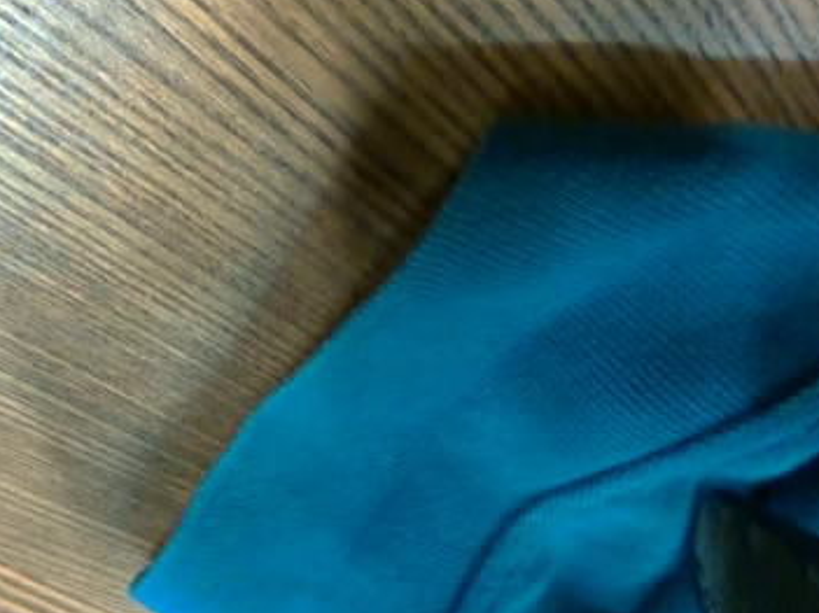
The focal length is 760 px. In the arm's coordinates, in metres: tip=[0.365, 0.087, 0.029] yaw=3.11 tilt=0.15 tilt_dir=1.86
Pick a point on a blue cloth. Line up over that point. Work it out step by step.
Blue cloth: at (743, 306)
Going straight down, the gripper lands at: (318, 320)
Gap right in the image ≈ 0.066 m
Gap up in the image ≈ 0.009 m
Image right, in the arm's axes = (cos(yaw), sin(yaw)) = (cos(3.11), sin(3.11)) = (-1.000, 0.032)
Image up, in the arm's axes = (-sin(yaw), cos(yaw)) = (-0.032, -1.000)
Move = gap right × image right + gap up × image up = 0.066 × (-1.000, 0.032) + 0.009 × (-0.032, -1.000) = (-0.066, -0.007) m
Goal = tip + move = (0.365, 0.087) + (-0.066, -0.007) = (0.299, 0.080) m
Distance to move = √((-0.066)² + (-0.007)²) = 0.066 m
Lined up before the move (within 0.02 m)? 0.066 ≥ 0.02, so no
